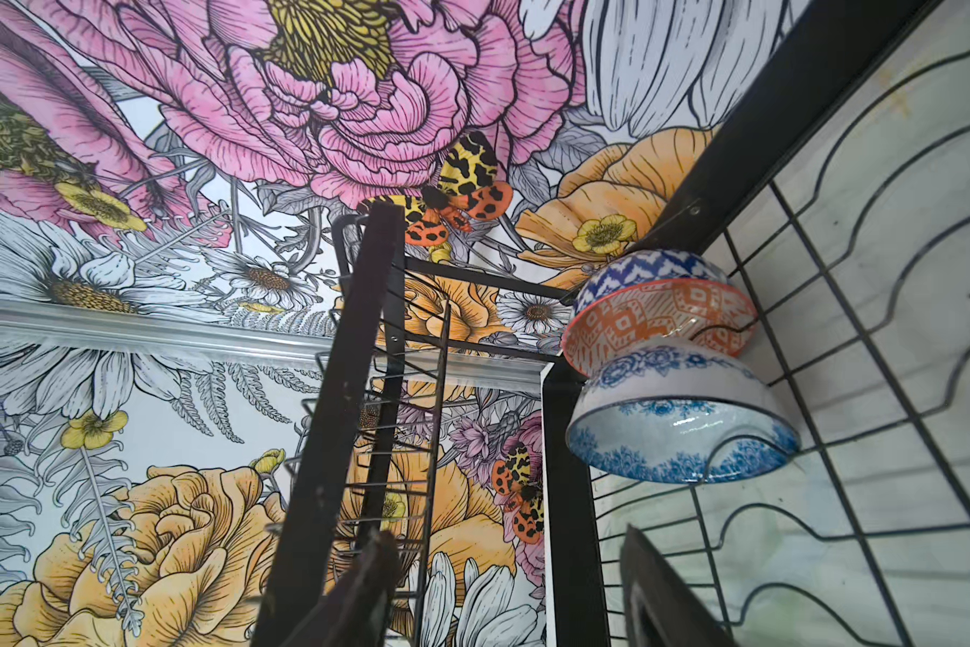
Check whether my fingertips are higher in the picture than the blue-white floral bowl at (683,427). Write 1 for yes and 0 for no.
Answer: 0
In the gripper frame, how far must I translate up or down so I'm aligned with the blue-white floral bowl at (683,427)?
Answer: down: 83mm
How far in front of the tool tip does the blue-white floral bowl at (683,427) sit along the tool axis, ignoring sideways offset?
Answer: about 147mm
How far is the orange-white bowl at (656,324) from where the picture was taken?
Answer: about 200mm
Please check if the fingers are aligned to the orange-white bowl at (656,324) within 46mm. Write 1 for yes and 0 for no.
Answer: 0
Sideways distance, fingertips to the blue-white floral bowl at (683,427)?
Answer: right: 125mm
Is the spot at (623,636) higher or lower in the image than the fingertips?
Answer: lower
